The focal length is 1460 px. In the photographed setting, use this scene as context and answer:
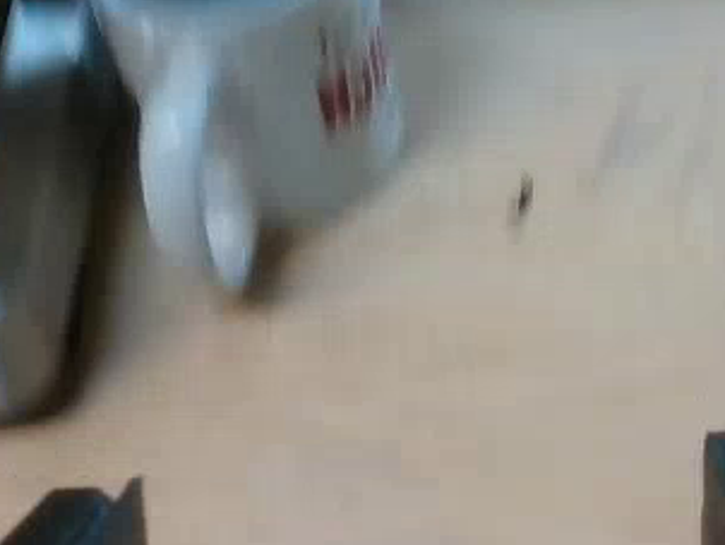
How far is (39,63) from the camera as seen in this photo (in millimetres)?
439

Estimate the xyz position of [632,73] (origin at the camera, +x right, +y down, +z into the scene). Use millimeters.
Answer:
(88, -65, 474)

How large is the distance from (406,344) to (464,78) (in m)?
0.109

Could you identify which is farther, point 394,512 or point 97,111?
point 97,111

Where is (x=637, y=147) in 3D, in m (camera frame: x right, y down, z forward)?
(0.085, -0.039, 0.454)

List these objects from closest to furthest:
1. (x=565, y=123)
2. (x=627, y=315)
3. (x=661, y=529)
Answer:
1. (x=661, y=529)
2. (x=627, y=315)
3. (x=565, y=123)

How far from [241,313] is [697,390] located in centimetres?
13.4

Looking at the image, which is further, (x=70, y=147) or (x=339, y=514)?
(x=70, y=147)

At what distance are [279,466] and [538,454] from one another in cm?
7.0

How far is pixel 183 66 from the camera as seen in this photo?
38.4 cm

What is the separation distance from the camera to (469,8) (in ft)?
1.654

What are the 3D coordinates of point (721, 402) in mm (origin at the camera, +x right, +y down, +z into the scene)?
(96, 35, 391)

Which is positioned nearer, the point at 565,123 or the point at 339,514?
the point at 339,514

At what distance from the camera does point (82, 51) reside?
0.449 meters

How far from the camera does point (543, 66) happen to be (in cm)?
48.1

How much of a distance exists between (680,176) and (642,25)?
0.227 feet

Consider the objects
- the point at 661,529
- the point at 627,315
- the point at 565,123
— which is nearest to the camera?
the point at 661,529

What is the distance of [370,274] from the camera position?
1.432 feet

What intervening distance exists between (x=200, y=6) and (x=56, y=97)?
0.051 m

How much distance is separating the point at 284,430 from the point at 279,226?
0.071m

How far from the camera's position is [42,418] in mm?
422

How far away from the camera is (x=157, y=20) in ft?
1.253

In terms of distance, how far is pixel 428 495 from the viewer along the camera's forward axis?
38.6cm
